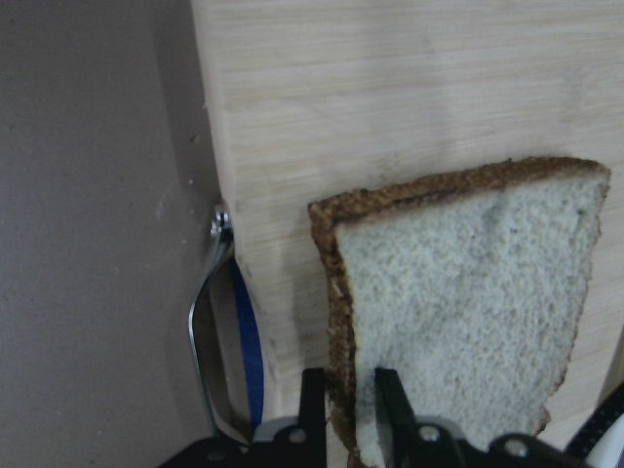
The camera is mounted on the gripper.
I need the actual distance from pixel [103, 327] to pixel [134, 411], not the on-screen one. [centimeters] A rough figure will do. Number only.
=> 3
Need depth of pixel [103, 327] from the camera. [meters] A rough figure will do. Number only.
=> 0.14
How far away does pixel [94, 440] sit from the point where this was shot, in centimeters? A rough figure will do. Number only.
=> 15
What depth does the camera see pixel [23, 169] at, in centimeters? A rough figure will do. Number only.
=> 12
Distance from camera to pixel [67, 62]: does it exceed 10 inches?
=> Nope
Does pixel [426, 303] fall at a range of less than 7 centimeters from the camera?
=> Nope
